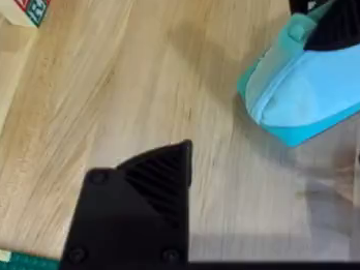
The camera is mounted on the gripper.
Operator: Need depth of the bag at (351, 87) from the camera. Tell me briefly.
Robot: 11.3 inches or so.
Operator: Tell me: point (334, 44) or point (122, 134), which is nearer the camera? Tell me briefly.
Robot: Closer: point (334, 44)
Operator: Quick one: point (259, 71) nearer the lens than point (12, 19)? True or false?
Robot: true
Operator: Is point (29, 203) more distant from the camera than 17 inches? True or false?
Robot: false
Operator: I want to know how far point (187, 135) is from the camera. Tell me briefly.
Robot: Roughly 13.2 inches from the viewpoint.
